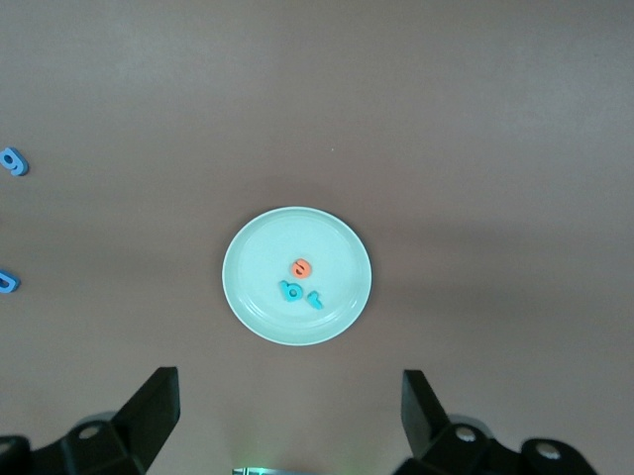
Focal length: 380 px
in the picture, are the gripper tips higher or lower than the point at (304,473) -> Higher
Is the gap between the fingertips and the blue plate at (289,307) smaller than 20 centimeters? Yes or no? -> No
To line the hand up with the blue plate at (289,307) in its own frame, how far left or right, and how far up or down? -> Left: 2.8 centimeters and down: 8.1 centimeters
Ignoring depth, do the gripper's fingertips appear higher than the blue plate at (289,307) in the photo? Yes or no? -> No
